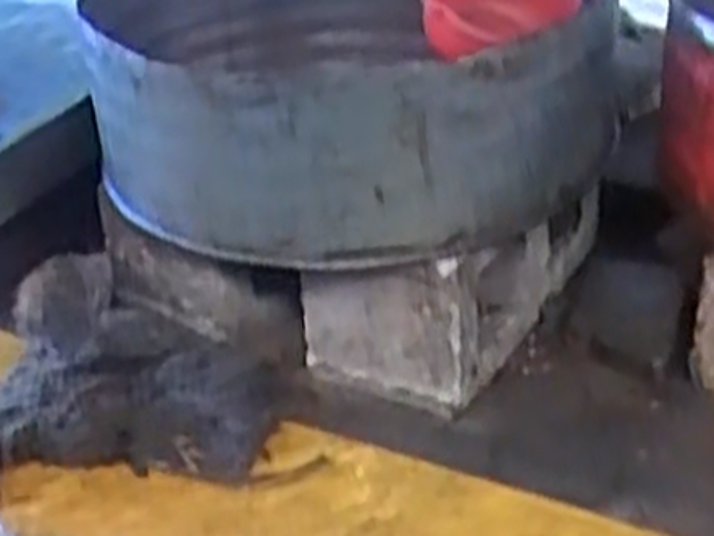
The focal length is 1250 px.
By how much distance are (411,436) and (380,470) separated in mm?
55

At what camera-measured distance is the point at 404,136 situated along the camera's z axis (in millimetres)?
1065

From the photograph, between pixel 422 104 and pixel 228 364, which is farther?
pixel 228 364

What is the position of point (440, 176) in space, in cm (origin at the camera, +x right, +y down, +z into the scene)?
(7.2, -7.9, 109.0)

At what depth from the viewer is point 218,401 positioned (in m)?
1.232

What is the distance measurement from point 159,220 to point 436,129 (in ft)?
1.054

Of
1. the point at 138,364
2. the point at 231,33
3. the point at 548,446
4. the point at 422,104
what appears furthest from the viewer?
the point at 231,33

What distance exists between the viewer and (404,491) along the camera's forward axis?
3.707 ft

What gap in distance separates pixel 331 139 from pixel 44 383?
384mm

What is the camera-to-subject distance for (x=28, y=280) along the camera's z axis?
1.457 metres

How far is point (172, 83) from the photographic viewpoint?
104.9cm

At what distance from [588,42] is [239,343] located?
19.33 inches

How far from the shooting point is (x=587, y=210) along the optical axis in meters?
1.397

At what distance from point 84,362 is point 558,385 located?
0.481 meters

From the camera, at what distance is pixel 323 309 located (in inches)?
48.52

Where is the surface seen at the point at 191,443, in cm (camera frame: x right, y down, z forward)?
(-15.9, 16.8, 120.1)

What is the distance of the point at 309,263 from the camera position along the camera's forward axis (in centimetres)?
116.1

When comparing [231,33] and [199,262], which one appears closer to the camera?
[199,262]

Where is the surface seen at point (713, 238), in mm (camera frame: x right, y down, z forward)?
(325, -27, 1149)

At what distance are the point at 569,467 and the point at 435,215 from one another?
0.864ft

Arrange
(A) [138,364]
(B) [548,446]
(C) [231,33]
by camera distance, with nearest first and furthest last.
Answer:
(B) [548,446] → (A) [138,364] → (C) [231,33]

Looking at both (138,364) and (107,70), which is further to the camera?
(138,364)

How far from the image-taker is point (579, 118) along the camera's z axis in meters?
1.149
